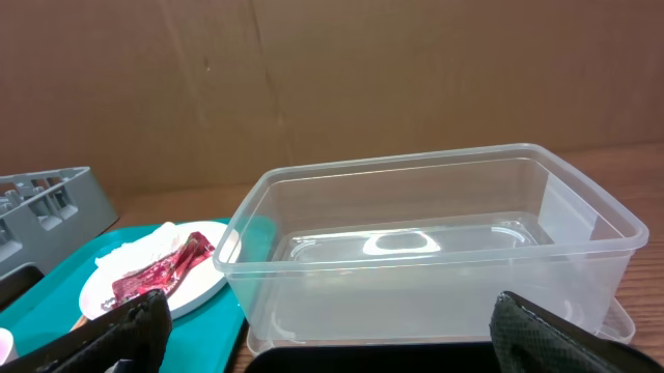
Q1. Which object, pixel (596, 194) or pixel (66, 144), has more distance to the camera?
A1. pixel (66, 144)

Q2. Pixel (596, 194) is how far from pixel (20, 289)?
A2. 0.661 meters

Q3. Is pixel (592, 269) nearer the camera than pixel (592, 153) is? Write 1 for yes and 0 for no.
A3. 1

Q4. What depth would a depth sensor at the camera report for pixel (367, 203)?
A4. 0.423 meters

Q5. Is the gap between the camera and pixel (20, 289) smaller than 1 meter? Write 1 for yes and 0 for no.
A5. 1

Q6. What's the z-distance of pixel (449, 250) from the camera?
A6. 0.386 meters

